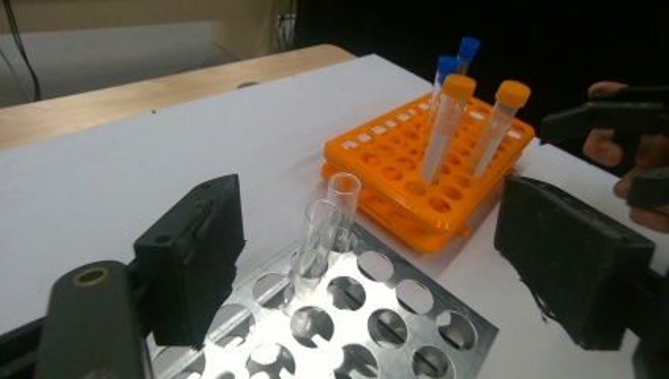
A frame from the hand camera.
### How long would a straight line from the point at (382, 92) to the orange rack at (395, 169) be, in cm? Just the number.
24.7

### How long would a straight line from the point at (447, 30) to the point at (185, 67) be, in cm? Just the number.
137.0

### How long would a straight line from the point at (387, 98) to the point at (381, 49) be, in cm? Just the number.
93.2

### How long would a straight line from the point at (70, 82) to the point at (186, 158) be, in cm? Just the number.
164.8

